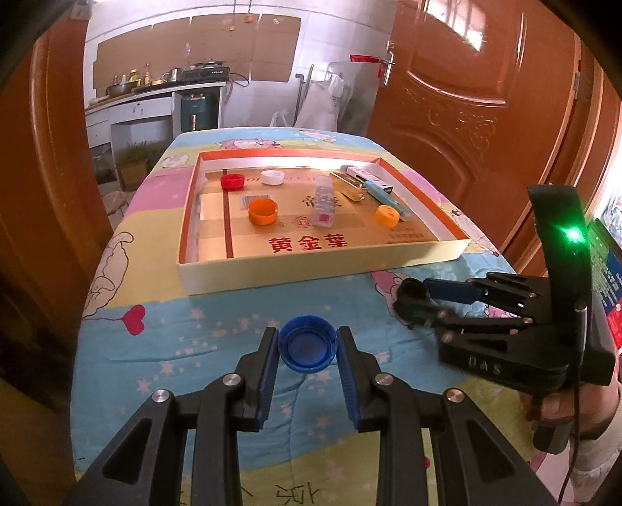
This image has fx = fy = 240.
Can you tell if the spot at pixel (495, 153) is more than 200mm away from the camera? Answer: Yes
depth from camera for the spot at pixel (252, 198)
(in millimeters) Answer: 254mm, roughly.
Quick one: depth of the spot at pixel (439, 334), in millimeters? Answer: Roughly 130mm from the viewpoint.
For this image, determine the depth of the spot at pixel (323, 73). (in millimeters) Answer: The spot at pixel (323, 73) sits about 1529mm away.
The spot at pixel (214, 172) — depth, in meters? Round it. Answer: Its depth is about 0.30m.
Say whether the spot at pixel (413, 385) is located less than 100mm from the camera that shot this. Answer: No
